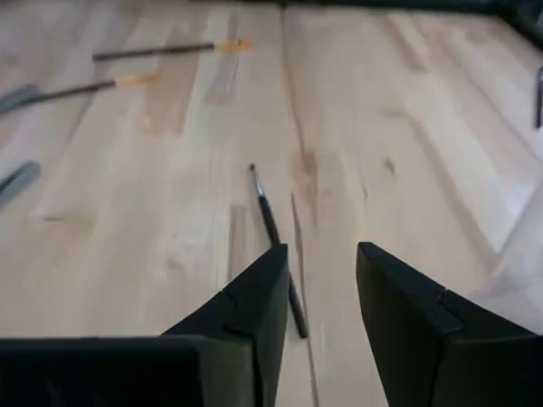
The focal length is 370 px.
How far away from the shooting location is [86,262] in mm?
229

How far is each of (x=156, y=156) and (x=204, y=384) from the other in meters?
0.280

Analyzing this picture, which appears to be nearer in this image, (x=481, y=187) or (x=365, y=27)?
(x=481, y=187)

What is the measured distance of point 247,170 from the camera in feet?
0.954

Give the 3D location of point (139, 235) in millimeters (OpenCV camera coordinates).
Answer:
(-85, 21, 244)

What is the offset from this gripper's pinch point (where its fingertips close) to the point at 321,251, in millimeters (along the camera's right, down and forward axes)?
(15, 14, 131)

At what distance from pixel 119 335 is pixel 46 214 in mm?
109

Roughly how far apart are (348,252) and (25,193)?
0.227m

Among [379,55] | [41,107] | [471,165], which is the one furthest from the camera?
[379,55]

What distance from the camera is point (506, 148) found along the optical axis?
32.1cm

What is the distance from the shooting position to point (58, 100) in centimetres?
34.7

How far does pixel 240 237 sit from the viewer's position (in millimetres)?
245

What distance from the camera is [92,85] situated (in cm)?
36.3

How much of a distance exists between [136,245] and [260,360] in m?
0.193

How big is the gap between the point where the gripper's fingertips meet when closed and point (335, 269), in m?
0.126

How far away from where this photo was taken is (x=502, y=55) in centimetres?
45.9

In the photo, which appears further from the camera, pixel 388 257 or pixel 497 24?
pixel 497 24

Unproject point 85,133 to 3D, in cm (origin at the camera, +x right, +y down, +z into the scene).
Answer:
(-15.4, -5.8, 31.5)

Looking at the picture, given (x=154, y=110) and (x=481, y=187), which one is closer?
(x=481, y=187)

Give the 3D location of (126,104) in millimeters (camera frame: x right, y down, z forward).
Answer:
(-133, -91, 346)

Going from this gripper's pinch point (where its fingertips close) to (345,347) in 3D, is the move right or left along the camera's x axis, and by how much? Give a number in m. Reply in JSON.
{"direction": "right", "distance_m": 0.022}

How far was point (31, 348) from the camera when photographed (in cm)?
3.7

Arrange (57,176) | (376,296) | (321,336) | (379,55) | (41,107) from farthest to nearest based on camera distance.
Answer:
1. (379,55)
2. (41,107)
3. (57,176)
4. (321,336)
5. (376,296)

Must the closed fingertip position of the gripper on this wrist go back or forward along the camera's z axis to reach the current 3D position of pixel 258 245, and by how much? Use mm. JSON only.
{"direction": "forward", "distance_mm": 133}

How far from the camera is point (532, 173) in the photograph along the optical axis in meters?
0.299

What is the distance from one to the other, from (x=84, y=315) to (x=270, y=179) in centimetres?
15.1

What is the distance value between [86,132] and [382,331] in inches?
12.10
